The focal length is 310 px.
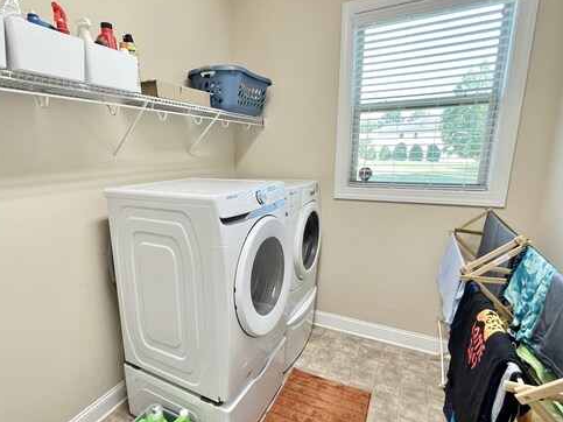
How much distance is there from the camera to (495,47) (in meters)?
1.95

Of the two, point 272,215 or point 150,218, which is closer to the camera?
point 150,218

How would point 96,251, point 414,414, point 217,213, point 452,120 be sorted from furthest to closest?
point 452,120, point 414,414, point 96,251, point 217,213

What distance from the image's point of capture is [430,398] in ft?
6.10

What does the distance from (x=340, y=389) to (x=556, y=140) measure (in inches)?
70.9

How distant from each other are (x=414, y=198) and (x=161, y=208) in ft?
5.41

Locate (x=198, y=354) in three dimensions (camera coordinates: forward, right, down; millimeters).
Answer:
(1272, -361, 620)

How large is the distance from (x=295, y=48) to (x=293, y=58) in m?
0.07

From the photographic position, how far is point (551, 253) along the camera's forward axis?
5.58 ft

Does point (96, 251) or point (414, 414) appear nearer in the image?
point (96, 251)

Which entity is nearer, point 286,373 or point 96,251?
point 96,251

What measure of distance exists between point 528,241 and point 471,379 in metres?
0.61

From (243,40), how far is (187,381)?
94.7 inches

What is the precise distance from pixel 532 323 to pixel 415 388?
43.7 inches

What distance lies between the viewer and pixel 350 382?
6.40ft

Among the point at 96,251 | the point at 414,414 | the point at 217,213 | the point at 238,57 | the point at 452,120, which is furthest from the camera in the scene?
the point at 238,57

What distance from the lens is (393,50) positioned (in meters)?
2.13

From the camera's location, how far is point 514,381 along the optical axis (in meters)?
0.81

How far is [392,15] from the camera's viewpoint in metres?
2.09

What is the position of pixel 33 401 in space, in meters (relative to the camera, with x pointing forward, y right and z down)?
(1.20, -1.08, 0.83)

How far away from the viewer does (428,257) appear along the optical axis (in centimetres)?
220

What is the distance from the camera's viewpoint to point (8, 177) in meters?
1.10

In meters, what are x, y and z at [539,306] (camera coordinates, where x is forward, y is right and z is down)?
(1.08, 0.81, 0.31)
